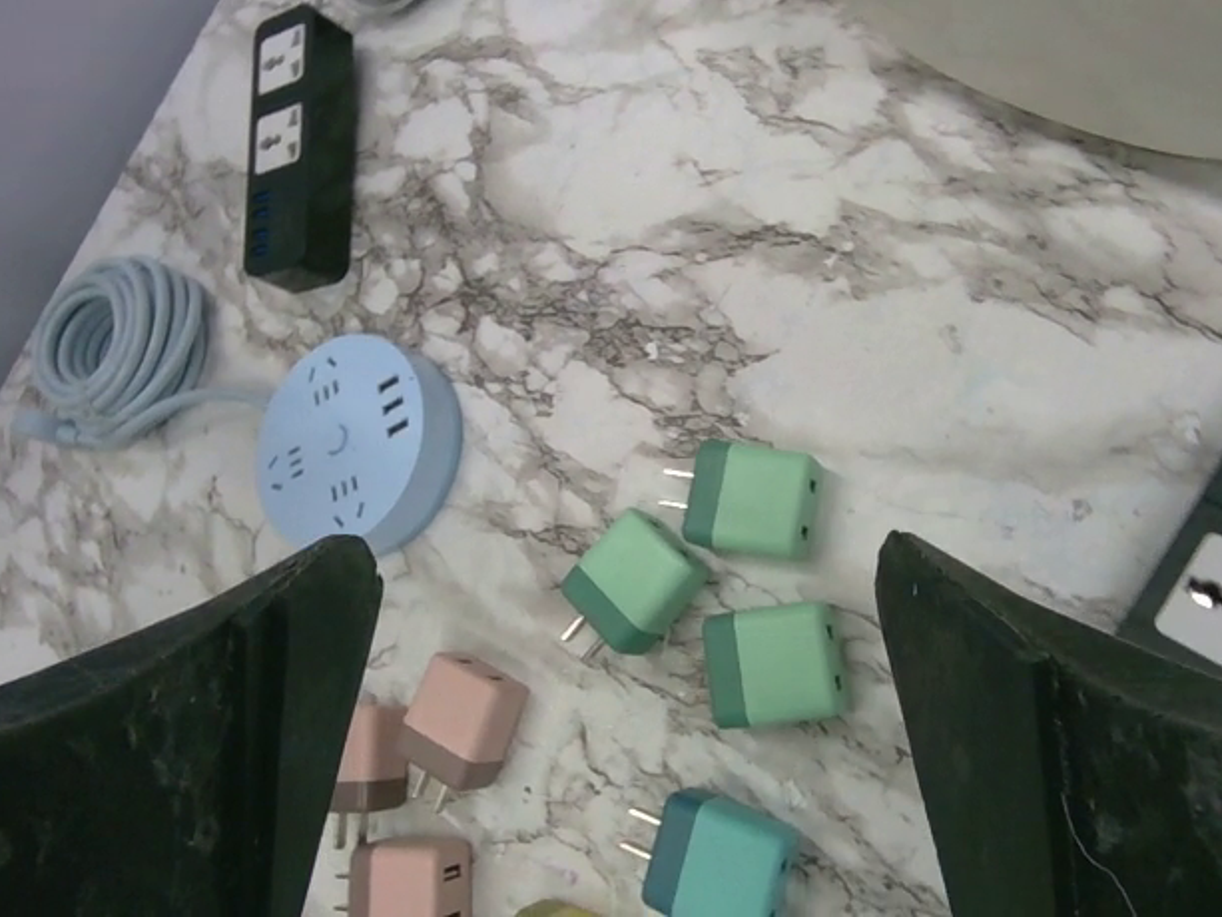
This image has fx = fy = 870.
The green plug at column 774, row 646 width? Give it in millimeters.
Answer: ~48 millimeters
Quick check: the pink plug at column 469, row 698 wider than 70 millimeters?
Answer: no
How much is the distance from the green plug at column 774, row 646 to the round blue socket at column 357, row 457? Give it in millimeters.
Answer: ~220 millimeters
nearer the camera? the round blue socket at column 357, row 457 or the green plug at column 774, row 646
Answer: the green plug
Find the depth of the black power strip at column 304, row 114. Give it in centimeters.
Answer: ~47.3 centimeters
